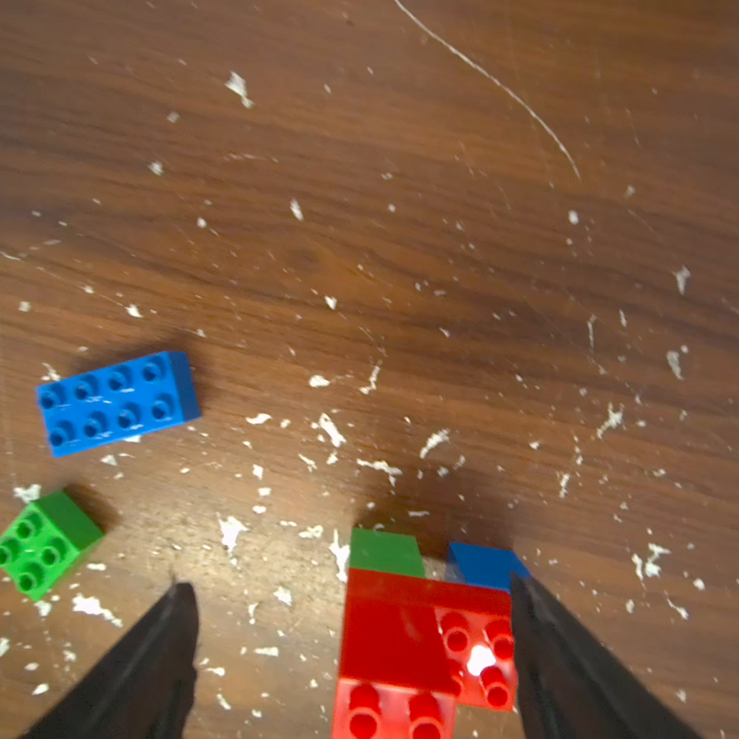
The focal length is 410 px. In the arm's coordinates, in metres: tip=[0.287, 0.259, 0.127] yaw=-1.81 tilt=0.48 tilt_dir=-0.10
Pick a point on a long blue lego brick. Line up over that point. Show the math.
Long blue lego brick: pixel (131, 398)
Where the gripper would land: (358, 487)
Gap right in the image ≈ -0.102 m
Gap up in the image ≈ 0.040 m
Image right, in the arm's axes = (cos(yaw), sin(yaw)) = (cos(-1.81), sin(-1.81)) = (-0.237, -0.972)
Image up, in the arm's axes = (-sin(yaw), cos(yaw)) = (0.972, -0.237)
Move = gap right × image right + gap up × image up = -0.102 × (-0.237, -0.972) + 0.040 × (0.972, -0.237) = (0.063, 0.090) m
Target = tip + move = (0.287, 0.259) + (0.063, 0.090) = (0.350, 0.349) m
Distance to move = √(0.063² + 0.090²) = 0.110 m
Lined up to begin with (within 0.02 m)? 0.110 ≥ 0.02, so no
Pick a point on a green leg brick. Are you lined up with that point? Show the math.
Green leg brick: pixel (53, 532)
Where the gripper would land: (358, 487)
Gap right in the image ≈ -0.140 m
Gap up in the image ≈ -0.018 m
Image right, in the arm's axes = (cos(yaw), sin(yaw)) = (cos(-1.81), sin(-1.81)) = (-0.237, -0.972)
Image up, in the arm's axes = (-sin(yaw), cos(yaw)) = (0.972, -0.237)
Move = gap right × image right + gap up × image up = -0.140 × (-0.237, -0.972) + (-0.018) × (0.972, -0.237) = (0.016, 0.140) m
Target = tip + move = (0.287, 0.259) + (0.016, 0.140) = (0.303, 0.399) m
Distance to move = √(0.016² + 0.140²) = 0.141 m
Lined up (within 0.02 m)? 0.141 ≥ 0.02, so no
